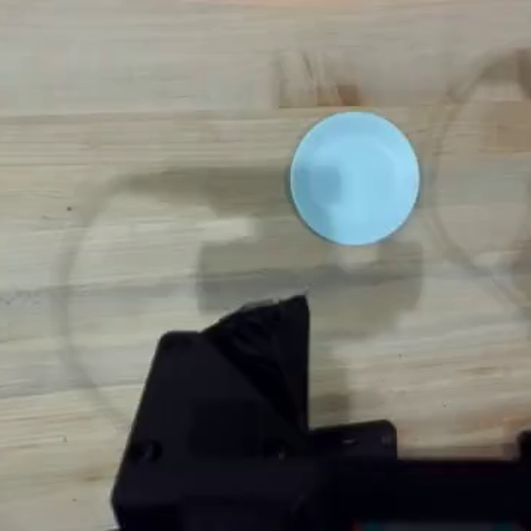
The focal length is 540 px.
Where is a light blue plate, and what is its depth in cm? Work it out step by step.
Position in the image: (354, 164)
Endpoints: (354, 112), (354, 244)
Size in the image = 244 − 112 = 132 px
True size ≈ 11.3 cm
Depth = focal length × true size ÷ size in the image = 540 × 11.3 ÷ 132 = 46.2 cm
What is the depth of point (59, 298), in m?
0.45
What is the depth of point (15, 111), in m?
0.43
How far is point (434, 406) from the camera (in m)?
0.51
